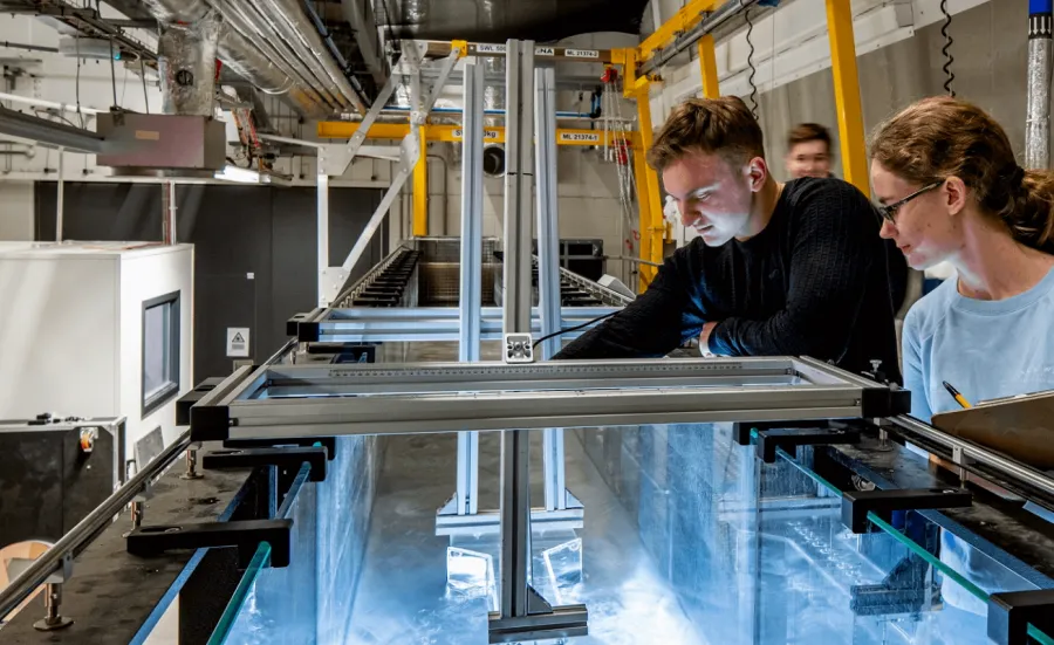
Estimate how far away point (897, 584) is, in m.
0.80
